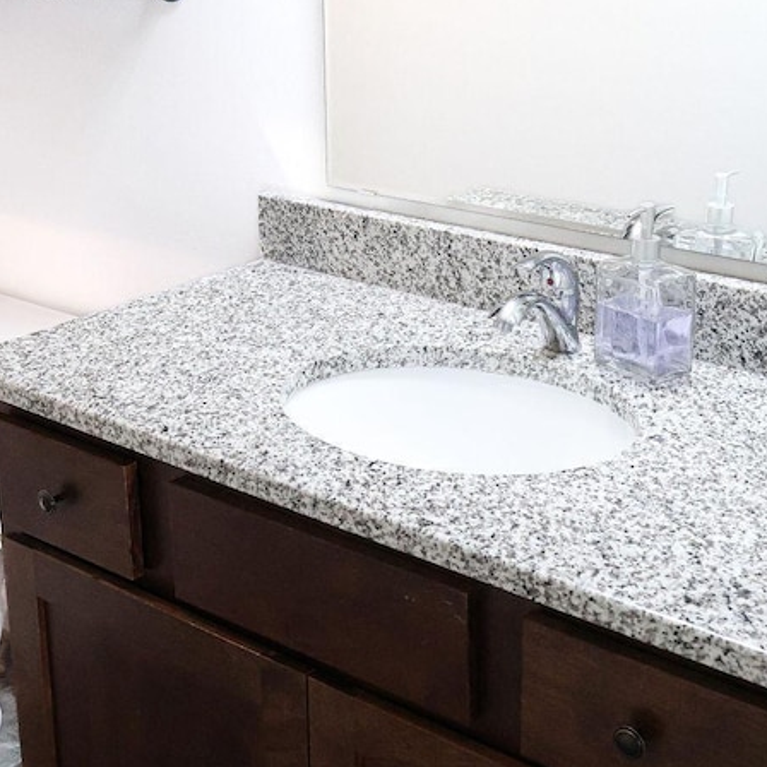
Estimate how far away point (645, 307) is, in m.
1.515
